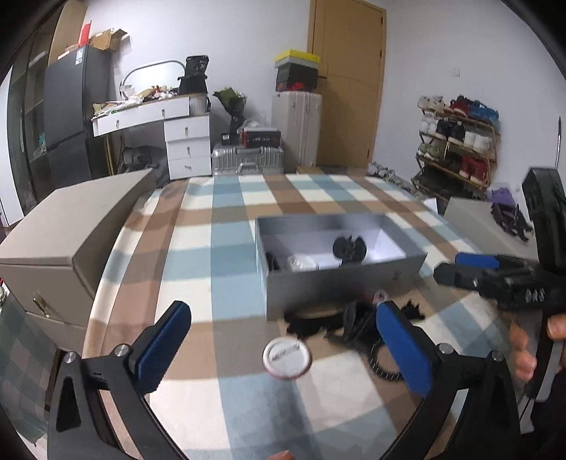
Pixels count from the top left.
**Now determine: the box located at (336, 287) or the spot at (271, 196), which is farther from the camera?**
the spot at (271, 196)

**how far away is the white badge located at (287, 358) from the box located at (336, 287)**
3.1 inches

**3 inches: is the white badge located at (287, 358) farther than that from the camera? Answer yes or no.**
yes

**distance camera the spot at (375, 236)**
11.7 inches

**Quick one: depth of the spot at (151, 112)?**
43.8 inches

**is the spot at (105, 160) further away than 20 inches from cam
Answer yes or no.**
yes

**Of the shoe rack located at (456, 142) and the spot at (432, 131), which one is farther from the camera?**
the spot at (432, 131)

